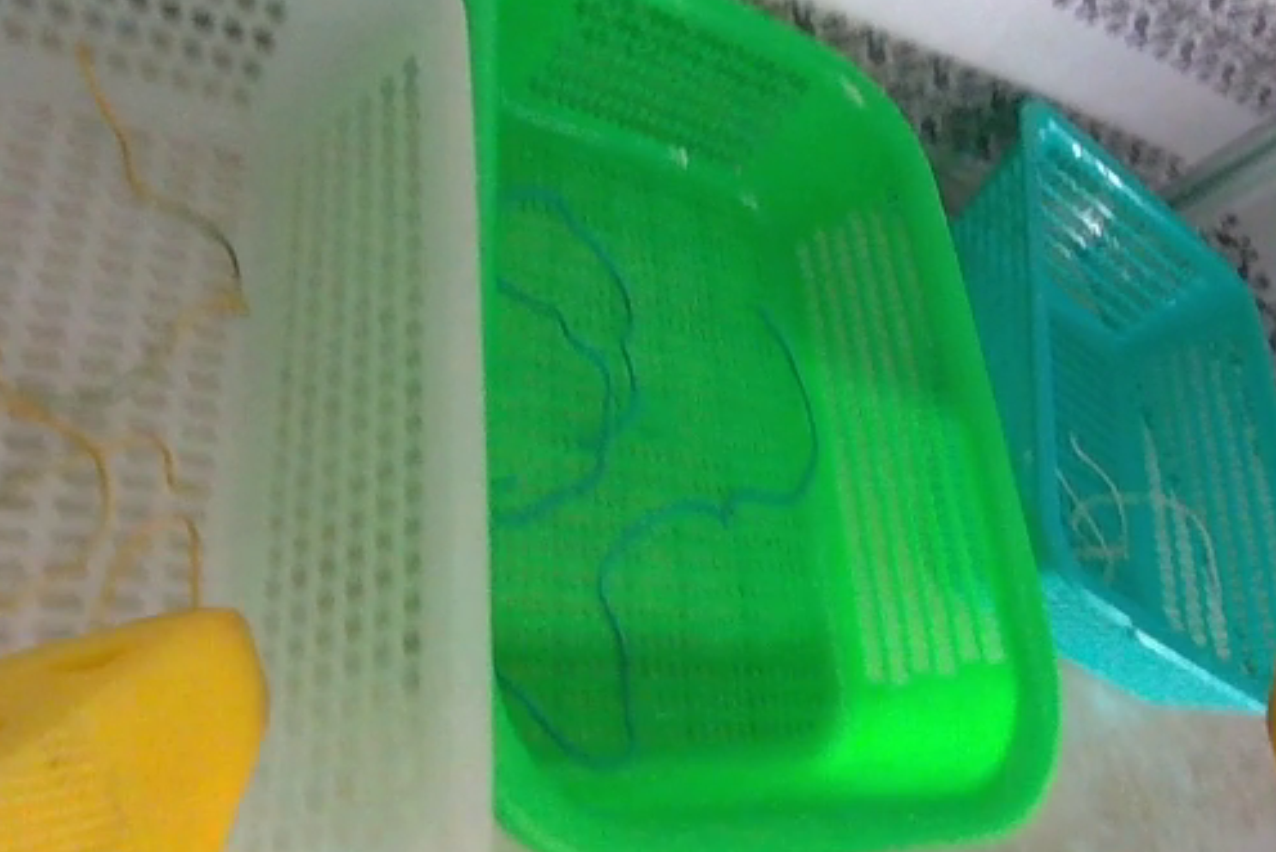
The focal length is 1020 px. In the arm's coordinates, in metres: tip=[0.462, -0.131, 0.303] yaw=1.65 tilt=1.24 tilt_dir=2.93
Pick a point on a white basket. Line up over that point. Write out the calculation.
White basket: pixel (273, 37)
Spot straight below the gripper: below the picture
Offset right in the picture ≈ -0.055 m
Offset up in the picture ≈ 0.277 m
Picture right, in the arm's axes = (cos(yaw), sin(yaw)) = (cos(1.65), sin(1.65)) = (-0.079, 0.997)
Picture up, in the arm's axes = (-sin(yaw), cos(yaw)) = (-0.997, -0.079)
Move = offset right × picture right + offset up × picture up = -0.055 × (-0.079, 0.997) + 0.277 × (-0.997, -0.079) = (-0.272, -0.077) m
Target = tip + move = (0.462, -0.131) + (-0.272, -0.077) = (0.190, -0.208) m
Distance to move = √((-0.272)² + (-0.077)²) = 0.283 m
Lined up to begin with (within 0.02 m)? 0.283 ≥ 0.02, so no
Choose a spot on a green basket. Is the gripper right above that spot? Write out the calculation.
Green basket: pixel (770, 629)
Spot straight below the gripper: below the picture
Offset right in the picture ≈ 0.227 m
Offset up in the picture ≈ 0.138 m
Picture right, in the arm's axes = (cos(yaw), sin(yaw)) = (cos(1.65), sin(1.65)) = (-0.079, 0.997)
Picture up, in the arm's axes = (-sin(yaw), cos(yaw)) = (-0.997, -0.079)
Move = offset right × picture right + offset up × picture up = 0.227 × (-0.079, 0.997) + 0.138 × (-0.997, -0.079) = (-0.156, 0.215) m
Target = tip + move = (0.462, -0.131) + (-0.156, 0.215) = (0.306, 0.084) m
Distance to move = √((-0.156)² + 0.215²) = 0.266 m
Lined up (within 0.02 m)? 0.266 ≥ 0.02, so no
